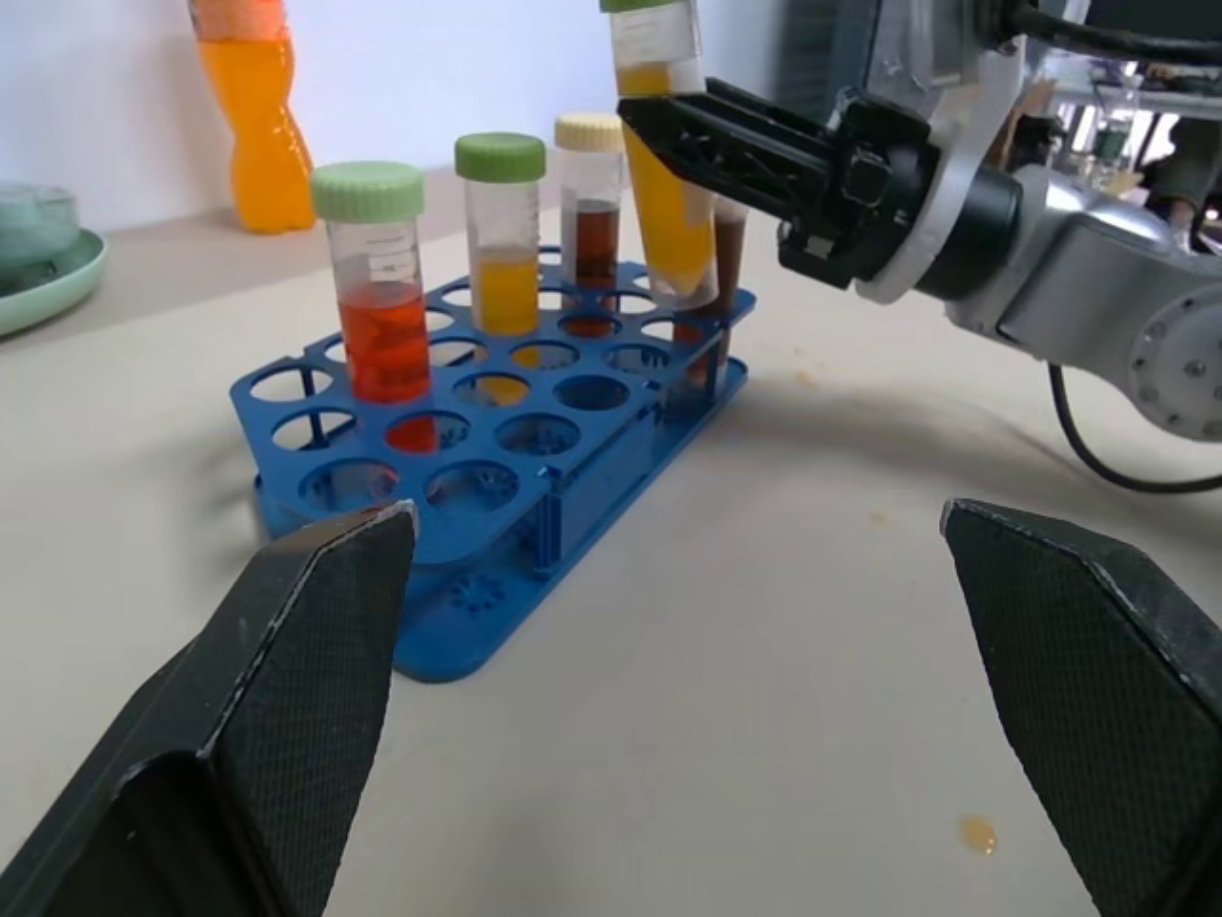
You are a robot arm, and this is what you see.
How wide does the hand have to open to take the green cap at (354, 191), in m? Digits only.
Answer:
0.032
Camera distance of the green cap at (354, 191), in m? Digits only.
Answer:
0.218
